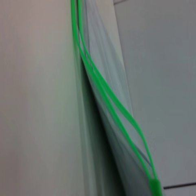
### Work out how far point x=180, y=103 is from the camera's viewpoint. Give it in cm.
43.1

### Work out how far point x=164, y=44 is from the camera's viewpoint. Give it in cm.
47.1

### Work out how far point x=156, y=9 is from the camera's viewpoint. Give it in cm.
49.4

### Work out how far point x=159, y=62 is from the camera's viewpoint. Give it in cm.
46.4

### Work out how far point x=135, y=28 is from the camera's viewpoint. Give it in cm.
49.4

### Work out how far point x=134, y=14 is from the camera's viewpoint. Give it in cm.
50.2

